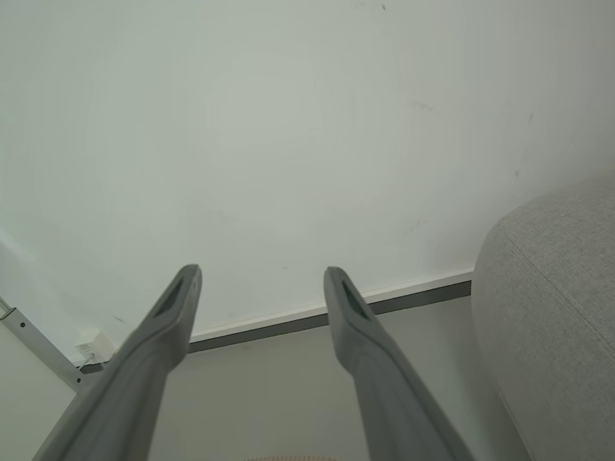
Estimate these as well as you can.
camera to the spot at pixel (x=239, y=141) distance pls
23.5 inches
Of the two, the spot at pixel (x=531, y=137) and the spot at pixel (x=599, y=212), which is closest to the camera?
the spot at pixel (x=599, y=212)
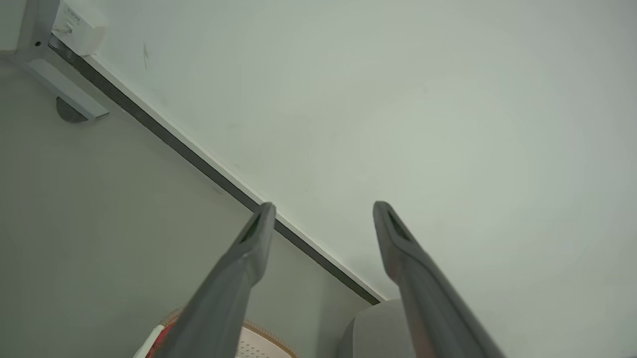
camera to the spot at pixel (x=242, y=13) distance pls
19.8 inches
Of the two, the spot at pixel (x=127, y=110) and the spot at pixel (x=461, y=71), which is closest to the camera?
the spot at pixel (x=461, y=71)
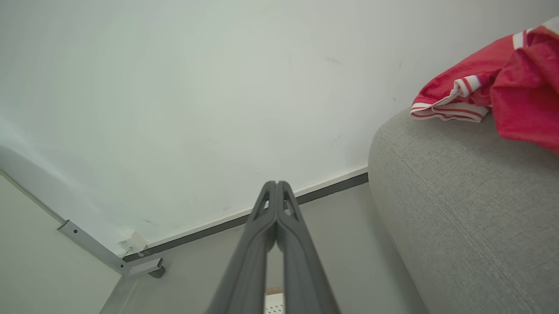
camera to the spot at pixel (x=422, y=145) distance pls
11.7 inches
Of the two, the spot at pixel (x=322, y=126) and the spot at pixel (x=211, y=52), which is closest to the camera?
the spot at pixel (x=211, y=52)
